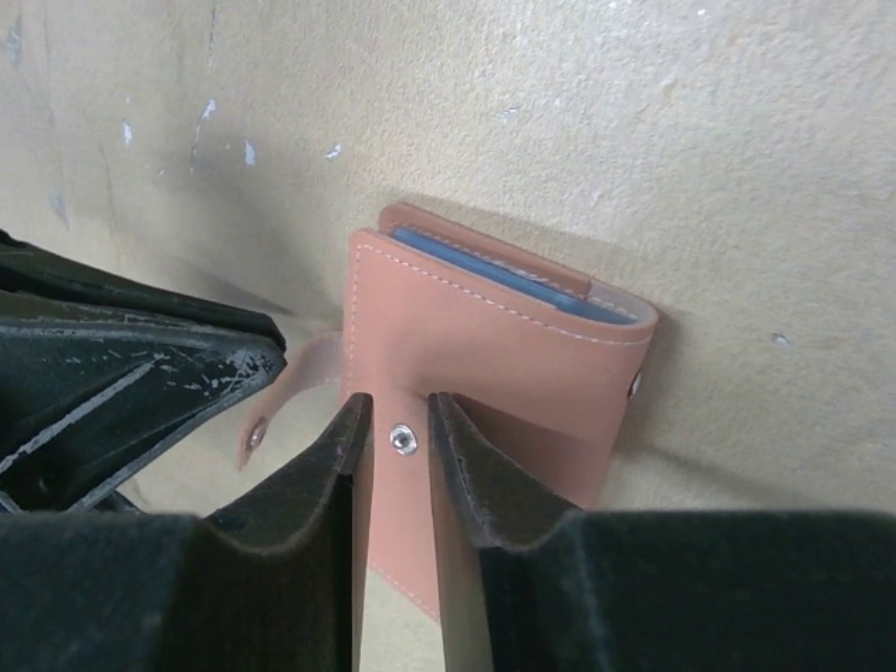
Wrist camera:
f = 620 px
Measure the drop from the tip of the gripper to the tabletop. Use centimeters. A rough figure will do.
The tips are 3 cm up.
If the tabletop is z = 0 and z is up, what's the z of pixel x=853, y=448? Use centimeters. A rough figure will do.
Its height is 0 cm.
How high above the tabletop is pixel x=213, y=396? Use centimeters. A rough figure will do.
Its height is 4 cm.
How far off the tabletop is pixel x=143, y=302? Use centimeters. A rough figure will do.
Its height is 5 cm.
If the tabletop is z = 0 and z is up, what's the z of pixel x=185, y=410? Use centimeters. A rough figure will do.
Its height is 5 cm.
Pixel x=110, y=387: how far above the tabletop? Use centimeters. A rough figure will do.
Its height is 6 cm.
